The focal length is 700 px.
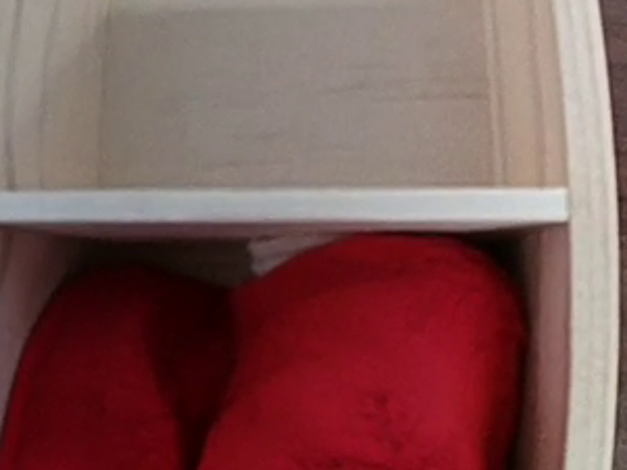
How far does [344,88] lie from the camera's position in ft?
0.437

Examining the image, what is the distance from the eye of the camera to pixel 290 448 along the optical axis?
0.078m

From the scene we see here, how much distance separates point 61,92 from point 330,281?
0.193ft

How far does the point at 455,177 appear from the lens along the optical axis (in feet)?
0.426

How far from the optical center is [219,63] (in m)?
0.135

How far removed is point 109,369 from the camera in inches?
3.55

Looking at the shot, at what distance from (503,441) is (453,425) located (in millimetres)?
10

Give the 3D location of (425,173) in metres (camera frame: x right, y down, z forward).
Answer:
(0.021, -0.011, 0.130)

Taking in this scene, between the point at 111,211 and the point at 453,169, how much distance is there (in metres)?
0.070

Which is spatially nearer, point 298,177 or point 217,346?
point 217,346

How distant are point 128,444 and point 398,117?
79mm

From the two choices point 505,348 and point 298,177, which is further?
point 298,177

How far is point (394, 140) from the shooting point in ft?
0.432

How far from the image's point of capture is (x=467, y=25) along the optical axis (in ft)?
0.432

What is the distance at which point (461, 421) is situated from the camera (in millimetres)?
83

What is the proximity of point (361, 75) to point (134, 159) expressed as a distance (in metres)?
0.047

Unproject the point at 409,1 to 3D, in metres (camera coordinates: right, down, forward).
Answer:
(0.020, -0.046, 0.133)

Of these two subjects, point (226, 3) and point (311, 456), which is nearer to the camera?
point (311, 456)

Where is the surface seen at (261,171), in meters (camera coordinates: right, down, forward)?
(-0.010, -0.012, 0.132)

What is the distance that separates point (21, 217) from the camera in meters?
0.086
